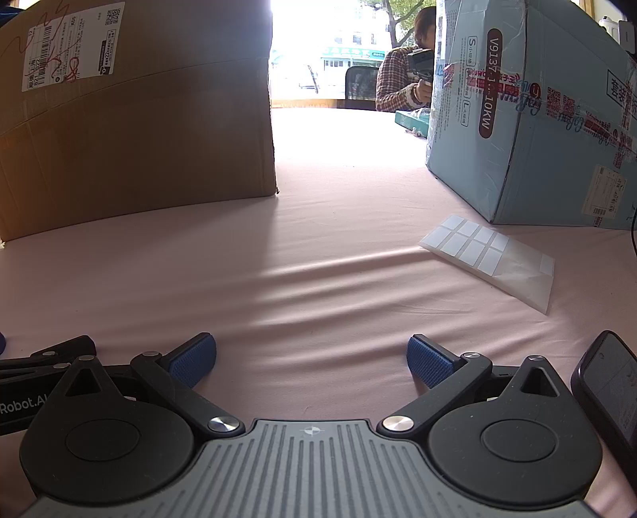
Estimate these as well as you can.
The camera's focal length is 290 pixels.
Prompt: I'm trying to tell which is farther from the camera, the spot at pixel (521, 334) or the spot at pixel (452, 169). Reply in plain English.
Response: Of the spot at pixel (521, 334) and the spot at pixel (452, 169), the one with the larger depth is the spot at pixel (452, 169).

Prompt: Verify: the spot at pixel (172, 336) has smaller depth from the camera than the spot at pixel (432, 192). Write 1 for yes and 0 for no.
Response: 1

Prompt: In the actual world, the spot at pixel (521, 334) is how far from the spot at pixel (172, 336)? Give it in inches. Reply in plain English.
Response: Straight-line distance, the spot at pixel (521, 334) to the spot at pixel (172, 336): 9.1 inches.

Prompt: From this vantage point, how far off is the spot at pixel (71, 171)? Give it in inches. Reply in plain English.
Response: The distance from the camera to the spot at pixel (71, 171) is 9.8 inches.

